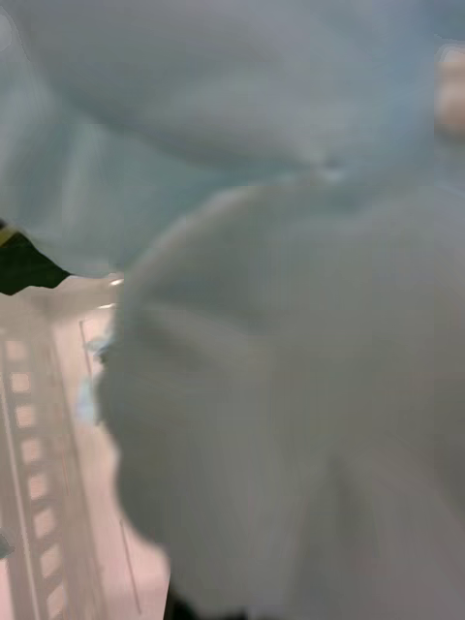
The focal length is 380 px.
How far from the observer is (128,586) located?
12.17 inches

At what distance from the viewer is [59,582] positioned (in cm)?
26.1

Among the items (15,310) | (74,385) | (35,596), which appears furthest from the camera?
(74,385)

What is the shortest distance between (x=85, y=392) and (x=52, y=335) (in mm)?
62

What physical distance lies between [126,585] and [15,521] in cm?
12.7

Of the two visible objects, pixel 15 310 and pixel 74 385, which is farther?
pixel 74 385

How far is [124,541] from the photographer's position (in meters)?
0.318

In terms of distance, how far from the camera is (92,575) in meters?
0.300

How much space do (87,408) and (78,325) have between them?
78mm

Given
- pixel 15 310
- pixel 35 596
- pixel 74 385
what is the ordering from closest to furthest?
pixel 35 596, pixel 15 310, pixel 74 385

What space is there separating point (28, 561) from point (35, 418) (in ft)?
0.307

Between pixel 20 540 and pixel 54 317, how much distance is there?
0.187m

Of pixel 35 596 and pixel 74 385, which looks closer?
pixel 35 596

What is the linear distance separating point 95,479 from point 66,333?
134mm

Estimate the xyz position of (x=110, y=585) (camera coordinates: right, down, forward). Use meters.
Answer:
(-0.098, 0.226, 0.307)

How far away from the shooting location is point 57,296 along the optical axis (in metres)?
0.354

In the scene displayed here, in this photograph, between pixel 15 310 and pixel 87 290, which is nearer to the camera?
pixel 15 310

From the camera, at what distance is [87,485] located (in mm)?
328

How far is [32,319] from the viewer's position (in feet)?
1.080

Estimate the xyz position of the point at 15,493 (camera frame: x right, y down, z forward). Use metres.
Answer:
(-0.140, 0.120, 0.246)

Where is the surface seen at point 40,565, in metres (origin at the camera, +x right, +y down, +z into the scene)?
(-0.125, 0.169, 0.248)

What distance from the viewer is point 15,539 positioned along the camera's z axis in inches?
9.29

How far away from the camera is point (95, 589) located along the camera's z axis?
0.980 feet
